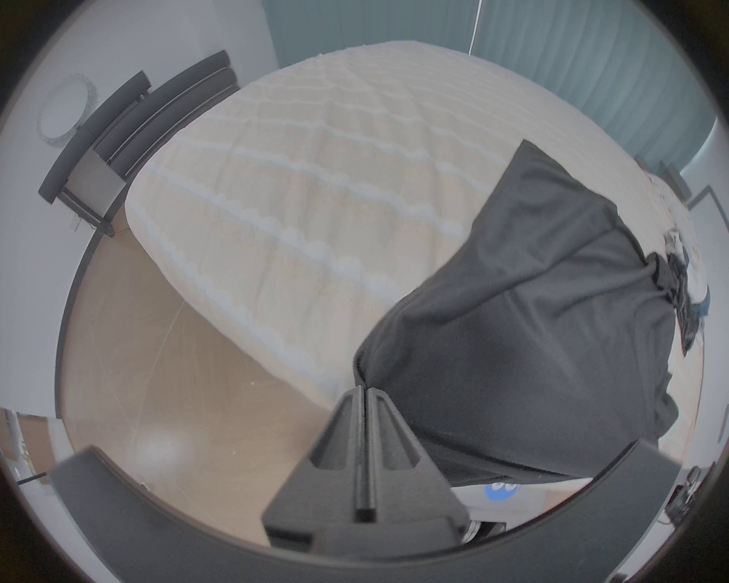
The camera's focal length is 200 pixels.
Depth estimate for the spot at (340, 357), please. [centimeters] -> It's about 12.7 cm away.
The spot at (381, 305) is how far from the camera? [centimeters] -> 13.4 cm.
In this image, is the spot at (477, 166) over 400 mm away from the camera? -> no
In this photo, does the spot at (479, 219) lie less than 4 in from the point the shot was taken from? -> no
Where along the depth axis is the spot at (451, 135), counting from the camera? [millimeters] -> 195 mm.
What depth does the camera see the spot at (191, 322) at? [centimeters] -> Somewhere near 55.4 cm.
